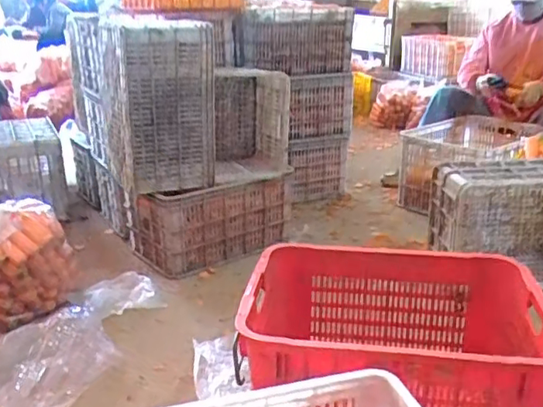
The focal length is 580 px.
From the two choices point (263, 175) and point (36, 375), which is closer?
point (36, 375)

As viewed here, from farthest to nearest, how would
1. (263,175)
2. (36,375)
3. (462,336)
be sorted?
(263,175) → (462,336) → (36,375)

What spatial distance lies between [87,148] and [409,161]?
1.537 metres

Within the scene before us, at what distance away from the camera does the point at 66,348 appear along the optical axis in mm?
1355

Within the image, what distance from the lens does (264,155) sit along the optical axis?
222.8 cm

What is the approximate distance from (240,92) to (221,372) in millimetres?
1147

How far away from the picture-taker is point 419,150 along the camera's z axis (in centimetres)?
273.1

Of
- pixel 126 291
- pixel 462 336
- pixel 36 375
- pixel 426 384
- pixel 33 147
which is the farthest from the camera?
pixel 33 147

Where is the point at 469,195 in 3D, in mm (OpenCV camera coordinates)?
(623, -26, 1814)

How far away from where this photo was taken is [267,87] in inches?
89.04

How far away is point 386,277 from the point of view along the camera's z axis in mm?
1428

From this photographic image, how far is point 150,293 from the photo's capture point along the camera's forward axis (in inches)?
70.28

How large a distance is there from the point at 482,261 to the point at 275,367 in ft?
1.986

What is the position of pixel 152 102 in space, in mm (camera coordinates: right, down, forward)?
(-391, -332, 1904)

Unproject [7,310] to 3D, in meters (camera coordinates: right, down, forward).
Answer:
(-0.740, 0.301, 1.633)

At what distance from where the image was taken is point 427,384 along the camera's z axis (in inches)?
40.02

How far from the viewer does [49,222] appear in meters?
1.675

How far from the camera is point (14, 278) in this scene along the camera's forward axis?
159.9 centimetres

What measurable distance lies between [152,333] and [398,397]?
0.885 meters

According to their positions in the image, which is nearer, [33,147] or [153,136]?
[153,136]

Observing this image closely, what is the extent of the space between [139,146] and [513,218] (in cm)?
129.6

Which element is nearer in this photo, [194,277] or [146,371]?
[146,371]

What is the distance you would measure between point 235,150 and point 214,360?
933 millimetres
